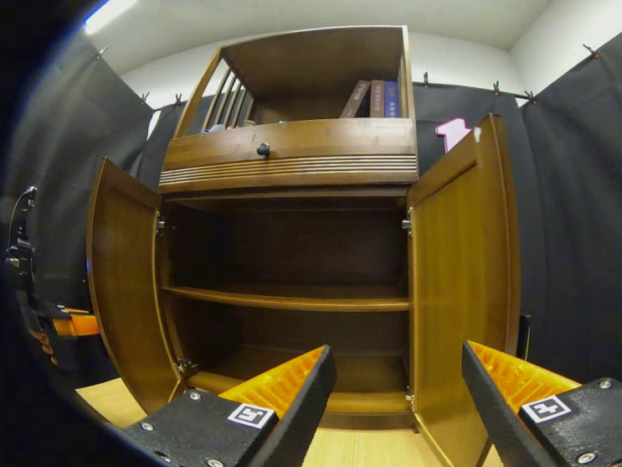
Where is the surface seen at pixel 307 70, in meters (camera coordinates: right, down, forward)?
(-0.061, -0.655, 0.814)

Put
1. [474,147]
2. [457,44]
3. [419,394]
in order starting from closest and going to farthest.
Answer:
[474,147] < [419,394] < [457,44]

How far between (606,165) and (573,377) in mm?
1060

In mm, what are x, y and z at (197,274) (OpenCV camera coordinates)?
(-334, 131, 720)

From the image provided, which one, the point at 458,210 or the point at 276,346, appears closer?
the point at 458,210

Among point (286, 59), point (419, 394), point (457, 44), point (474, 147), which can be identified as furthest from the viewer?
point (457, 44)

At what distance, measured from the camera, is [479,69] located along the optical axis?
158.0 cm

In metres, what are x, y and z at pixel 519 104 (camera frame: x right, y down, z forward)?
(1.174, -0.896, 1.069)

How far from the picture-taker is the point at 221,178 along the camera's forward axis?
53.3 centimetres

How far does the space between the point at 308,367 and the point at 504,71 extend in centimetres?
276.1

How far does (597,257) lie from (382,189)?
38.39 inches

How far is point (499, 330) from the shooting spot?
0.164 m

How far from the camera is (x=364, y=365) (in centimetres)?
72.0

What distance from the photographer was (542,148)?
3.055 ft

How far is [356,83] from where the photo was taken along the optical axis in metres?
0.865

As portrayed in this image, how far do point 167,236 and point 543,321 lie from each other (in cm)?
149.5

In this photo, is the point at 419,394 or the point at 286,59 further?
the point at 286,59

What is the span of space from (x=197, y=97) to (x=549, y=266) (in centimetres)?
159.6

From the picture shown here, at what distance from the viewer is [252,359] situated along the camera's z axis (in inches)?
30.01

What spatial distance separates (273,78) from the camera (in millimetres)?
876

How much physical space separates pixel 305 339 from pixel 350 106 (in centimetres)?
89.1

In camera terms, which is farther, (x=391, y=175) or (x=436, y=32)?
(x=436, y=32)

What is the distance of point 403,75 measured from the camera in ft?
2.044
